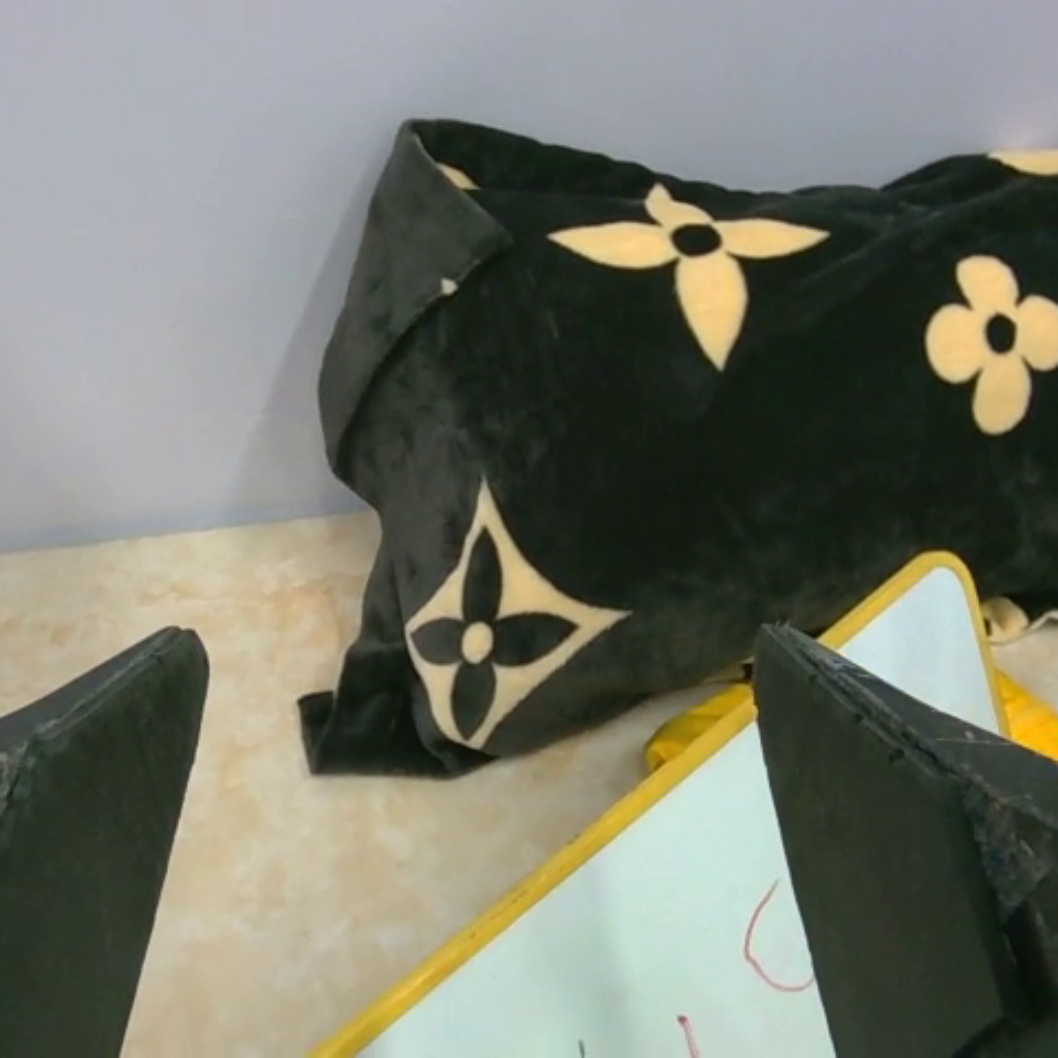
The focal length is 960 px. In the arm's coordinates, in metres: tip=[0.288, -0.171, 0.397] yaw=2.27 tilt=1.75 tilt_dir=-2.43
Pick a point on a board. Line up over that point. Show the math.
Board: at (695, 904)
Where the gripper would land: below the image
Offset right in the image: about 0.079 m
Offset up in the image: about 0.052 m
Image right, in the arm's axes = (cos(yaw), sin(yaw)) = (cos(2.27), sin(2.27)) = (-0.644, 0.765)
Image up, in the arm's axes = (-sin(yaw), cos(yaw)) = (-0.765, -0.644)
Move = offset right * image right + offset up * image up = 0.079 * (-0.644, 0.765) + 0.052 * (-0.765, -0.644) = (-0.091, 0.027) m
Target = tip + move = (0.288, -0.171) + (-0.091, 0.027) = (0.197, -0.144) m
Distance to move = sqrt((-0.091)^2 + 0.027^2) = 0.095 m
Already lined up (within 0.02 m)? 0.095 >= 0.02, so no
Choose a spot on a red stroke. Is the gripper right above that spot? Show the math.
Red stroke: at (752, 946)
Where the gripper would land: below the image
Offset right in the image: about 0.102 m
Offset up in the image: about 0.050 m
Image right, in the arm's axes = (cos(yaw), sin(yaw)) = (cos(2.27), sin(2.27)) = (-0.644, 0.765)
Image up, in the arm's axes = (-sin(yaw), cos(yaw)) = (-0.765, -0.644)
Move = offset right * image right + offset up * image up = 0.102 * (-0.644, 0.765) + 0.050 * (-0.765, -0.644) = (-0.104, 0.046) m
Target = tip + move = (0.288, -0.171) + (-0.104, 0.046) = (0.184, -0.125) m
Distance to move = sqrt((-0.104)^2 + 0.046^2) = 0.114 m
Lined up (within 0.02 m)? 0.114 >= 0.02, so no
